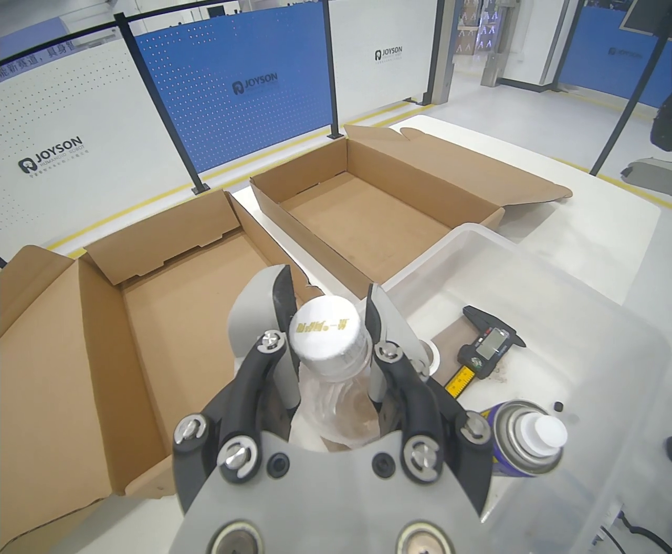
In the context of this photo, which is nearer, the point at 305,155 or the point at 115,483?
the point at 115,483

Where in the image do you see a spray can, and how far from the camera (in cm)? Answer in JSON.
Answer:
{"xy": [525, 435], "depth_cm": 13.3}

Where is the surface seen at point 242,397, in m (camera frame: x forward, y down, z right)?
(0.076, 0.034, -0.027)

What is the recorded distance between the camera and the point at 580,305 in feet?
0.681

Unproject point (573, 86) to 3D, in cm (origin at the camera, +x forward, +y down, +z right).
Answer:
(288.0, -262.4, 314.9)

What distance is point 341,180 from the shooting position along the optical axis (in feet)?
1.656

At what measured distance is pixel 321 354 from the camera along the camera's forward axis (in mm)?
108

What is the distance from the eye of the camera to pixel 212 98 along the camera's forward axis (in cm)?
180.7

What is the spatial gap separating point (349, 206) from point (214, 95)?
2083 millimetres

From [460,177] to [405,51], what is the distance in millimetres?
3098

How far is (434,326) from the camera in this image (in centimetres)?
29.6

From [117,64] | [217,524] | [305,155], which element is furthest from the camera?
[117,64]

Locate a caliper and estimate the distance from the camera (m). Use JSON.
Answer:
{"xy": [485, 349], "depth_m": 0.258}

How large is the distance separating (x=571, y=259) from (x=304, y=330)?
434mm

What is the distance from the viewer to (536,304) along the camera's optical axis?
242mm

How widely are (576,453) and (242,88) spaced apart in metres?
2.545

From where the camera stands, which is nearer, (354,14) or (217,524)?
(217,524)

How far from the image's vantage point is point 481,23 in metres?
2.903

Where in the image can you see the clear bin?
(525, 246)

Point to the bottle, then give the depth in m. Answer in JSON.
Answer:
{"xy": [326, 336], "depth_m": 0.113}

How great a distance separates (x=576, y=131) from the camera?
2.242 meters
